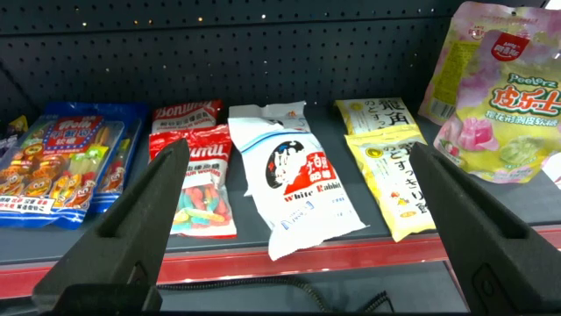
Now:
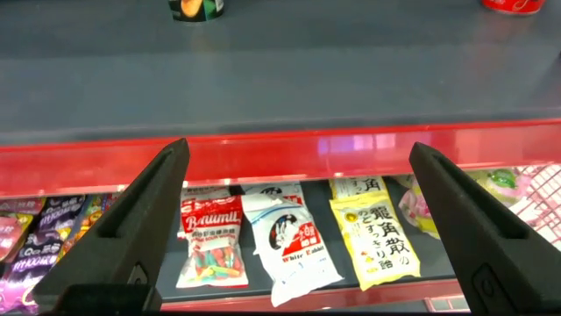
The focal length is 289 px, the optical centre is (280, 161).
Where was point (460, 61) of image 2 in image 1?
out of view
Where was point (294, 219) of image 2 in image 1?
[299, 147]
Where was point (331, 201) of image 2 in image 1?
[347, 136]
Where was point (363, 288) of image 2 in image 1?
[396, 238]
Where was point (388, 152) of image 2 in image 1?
out of view
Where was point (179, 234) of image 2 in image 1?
hidden
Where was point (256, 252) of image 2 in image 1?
[248, 193]
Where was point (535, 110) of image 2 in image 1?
out of view
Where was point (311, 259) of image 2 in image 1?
[324, 198]
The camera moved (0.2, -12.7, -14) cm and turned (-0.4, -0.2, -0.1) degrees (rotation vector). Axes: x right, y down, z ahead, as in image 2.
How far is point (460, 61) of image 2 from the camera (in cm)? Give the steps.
In image 1: out of view, so can't triangulate
Depth by eye ≈ 26.0 cm
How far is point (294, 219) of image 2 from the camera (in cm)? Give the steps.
In image 1: (299, 147)
Lens distortion: small
Without the rotation = (299, 147) rotated by (0.4, 0.2, 0.1) degrees = (300, 145)
Shift in y = 145 − 219 = -74 px
Pixels from centre = 145 − 161 = -16 px
Depth = (focal length × move down − pixels from centre × move ahead) ÷ shift = (289 × (-12.7) − (-16) × (-14)) ÷ (-74) = (-3670.3 − 224) ÷ (-74) = -3894.3 ÷ (-74) = 52.6 cm
